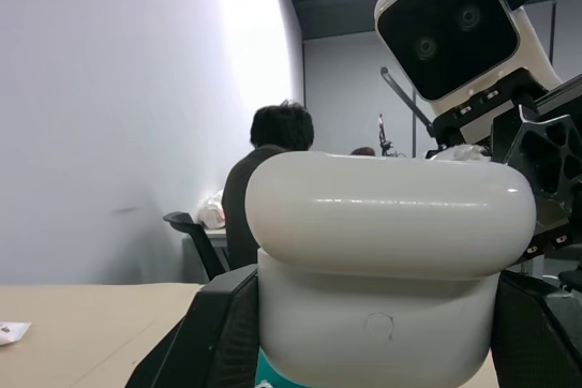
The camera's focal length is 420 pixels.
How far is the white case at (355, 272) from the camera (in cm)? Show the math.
Physical size ≈ 5.0 cm
Endpoints: (258, 267), (497, 280)
Size in the image = √((497 - 258)² + (280 - 267)²) = 239 px
Distance = focal length · physical size / size in the image = 420 · 5.0 / 239 = 8.8 cm
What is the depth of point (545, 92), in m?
0.141
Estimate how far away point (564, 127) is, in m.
0.115
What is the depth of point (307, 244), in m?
0.076
